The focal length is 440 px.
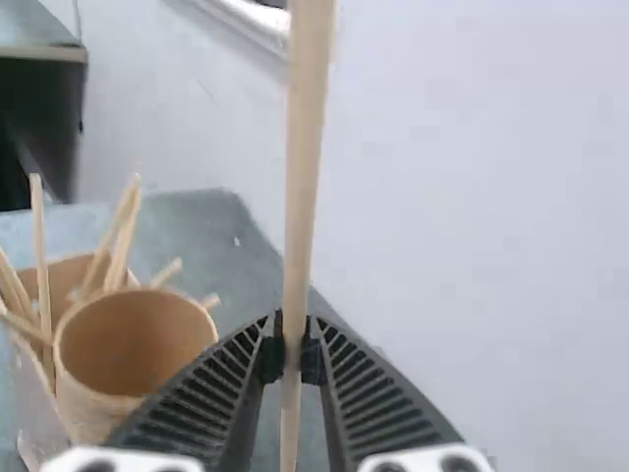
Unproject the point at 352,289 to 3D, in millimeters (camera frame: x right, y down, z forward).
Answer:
(35, 66, 552)

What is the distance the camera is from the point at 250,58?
58.4 cm

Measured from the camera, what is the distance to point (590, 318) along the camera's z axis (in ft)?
1.225

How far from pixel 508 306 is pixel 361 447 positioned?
377mm

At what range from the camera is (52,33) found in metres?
1.079

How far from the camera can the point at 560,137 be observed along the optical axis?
1.194 feet

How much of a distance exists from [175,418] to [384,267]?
1.428 ft

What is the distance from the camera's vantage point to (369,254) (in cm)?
52.1

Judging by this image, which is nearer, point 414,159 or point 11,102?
point 414,159

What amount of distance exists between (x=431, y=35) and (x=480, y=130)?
0.323 feet

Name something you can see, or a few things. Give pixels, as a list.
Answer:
- held chopstick [300,147]

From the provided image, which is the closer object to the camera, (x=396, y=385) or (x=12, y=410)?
(x=396, y=385)

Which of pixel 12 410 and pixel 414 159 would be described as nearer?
pixel 12 410

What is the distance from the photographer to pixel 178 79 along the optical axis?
730mm

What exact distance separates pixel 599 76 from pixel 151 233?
513mm

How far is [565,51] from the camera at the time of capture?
0.352 meters

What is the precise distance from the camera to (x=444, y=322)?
1.540ft

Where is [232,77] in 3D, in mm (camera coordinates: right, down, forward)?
(-128, -223, 620)
